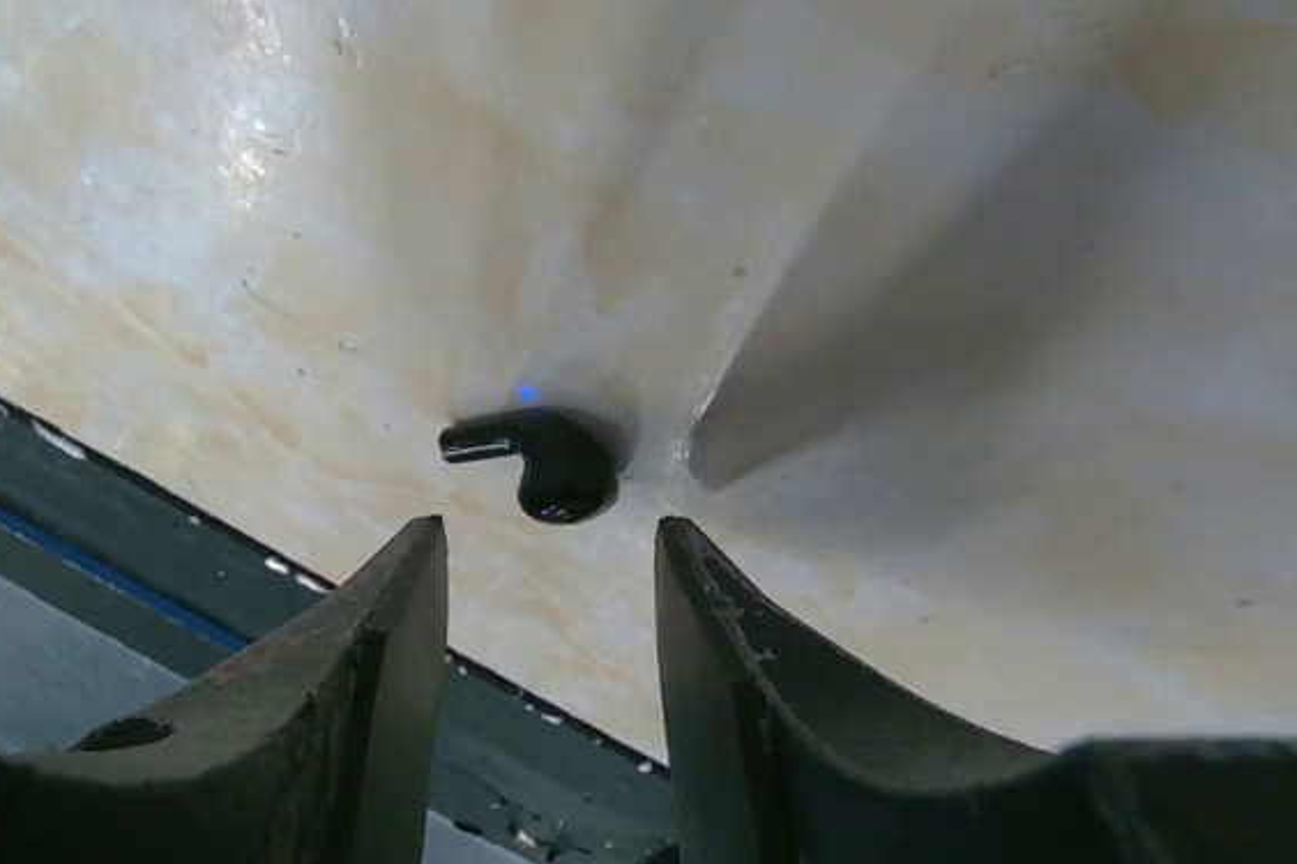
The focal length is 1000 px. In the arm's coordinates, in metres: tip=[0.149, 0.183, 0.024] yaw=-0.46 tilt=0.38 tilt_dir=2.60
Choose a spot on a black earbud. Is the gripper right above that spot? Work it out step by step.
Black earbud: at (567, 489)
Going straight down, the gripper lands at: (554, 527)
Error right in the image ≈ 0.001 m
Error up in the image ≈ 0.006 m
Image right, in the arm's axes = (cos(yaw), sin(yaw)) = (cos(-0.46), sin(-0.46)) = (0.896, -0.444)
Image up, in the arm's axes = (-sin(yaw), cos(yaw)) = (0.444, 0.896)
Move = error right × image right + error up × image up = 0.001 × (0.896, -0.444) + 0.006 × (0.444, 0.896) = (0.004, 0.005) m
New position = tip + move = (0.149, 0.183) + (0.004, 0.005) = (0.153, 0.188) m
Length of the move = √(0.004² + 0.005²) = 0.006 m
Lined up (within 0.02 m)? 0.006 < 0.02, so yes
